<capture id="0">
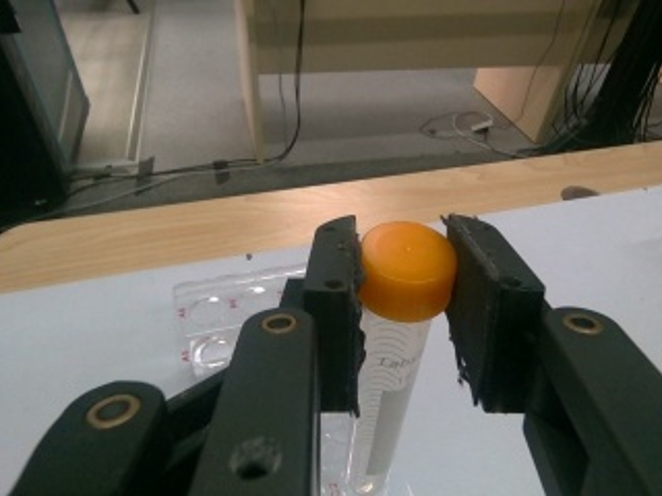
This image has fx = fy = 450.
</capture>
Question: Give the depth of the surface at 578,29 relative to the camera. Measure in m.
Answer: 1.471 m

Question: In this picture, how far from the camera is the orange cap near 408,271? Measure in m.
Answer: 0.091 m

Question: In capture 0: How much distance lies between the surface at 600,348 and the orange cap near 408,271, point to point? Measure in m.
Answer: 0.038 m

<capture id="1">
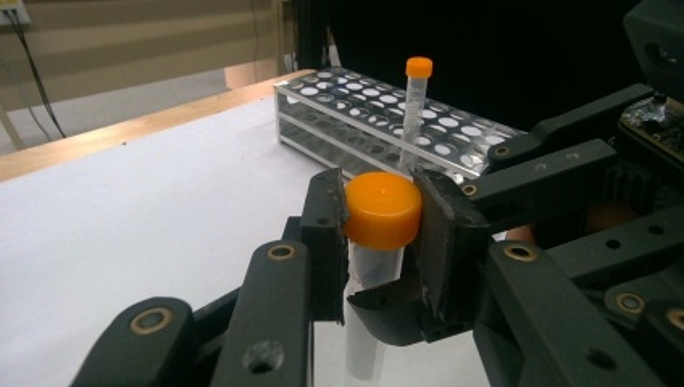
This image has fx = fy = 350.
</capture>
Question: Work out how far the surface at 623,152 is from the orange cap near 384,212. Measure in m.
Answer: 0.082 m

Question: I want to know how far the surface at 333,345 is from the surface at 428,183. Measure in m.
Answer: 0.164 m

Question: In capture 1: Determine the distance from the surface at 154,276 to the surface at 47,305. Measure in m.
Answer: 0.065 m

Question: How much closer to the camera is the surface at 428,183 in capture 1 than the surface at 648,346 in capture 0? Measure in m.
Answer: 0.200 m

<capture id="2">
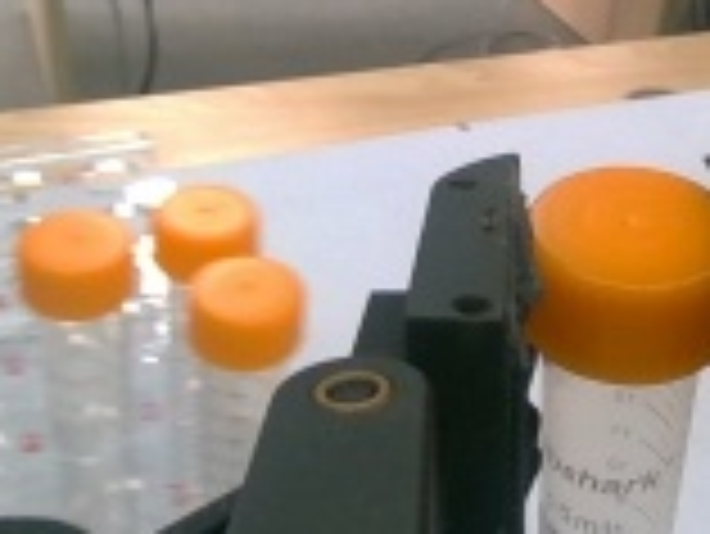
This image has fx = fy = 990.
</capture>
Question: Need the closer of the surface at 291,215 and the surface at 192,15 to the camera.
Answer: The surface at 291,215

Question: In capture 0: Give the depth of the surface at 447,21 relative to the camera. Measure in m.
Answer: 1.394 m

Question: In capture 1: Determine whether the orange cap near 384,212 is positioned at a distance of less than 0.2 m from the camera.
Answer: Yes

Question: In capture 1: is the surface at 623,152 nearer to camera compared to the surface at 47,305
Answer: Yes

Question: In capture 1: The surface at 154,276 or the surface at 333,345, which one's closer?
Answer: The surface at 333,345

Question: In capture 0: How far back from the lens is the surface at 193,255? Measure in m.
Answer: 0.374 m

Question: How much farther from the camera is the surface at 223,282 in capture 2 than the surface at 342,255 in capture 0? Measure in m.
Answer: 0.096 m

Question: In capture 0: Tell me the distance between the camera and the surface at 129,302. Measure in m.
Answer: 0.312 m

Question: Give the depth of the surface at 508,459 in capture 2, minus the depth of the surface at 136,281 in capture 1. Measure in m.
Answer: -0.174 m

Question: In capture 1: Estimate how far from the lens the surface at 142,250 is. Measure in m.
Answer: 0.278 m

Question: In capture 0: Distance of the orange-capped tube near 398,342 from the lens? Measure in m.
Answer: 0.098 m

